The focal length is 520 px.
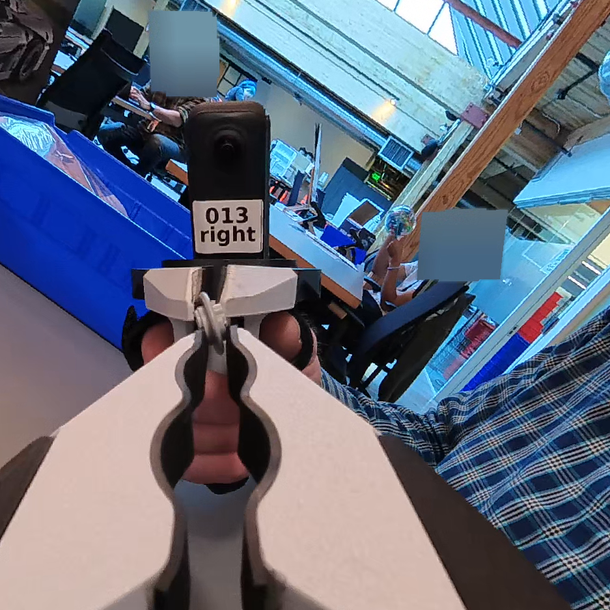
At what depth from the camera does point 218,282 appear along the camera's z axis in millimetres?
176

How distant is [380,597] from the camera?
64mm

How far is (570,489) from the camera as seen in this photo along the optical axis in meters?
0.298

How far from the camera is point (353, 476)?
0.085m

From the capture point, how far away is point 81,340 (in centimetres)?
41.1

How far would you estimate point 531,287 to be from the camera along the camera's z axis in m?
5.422
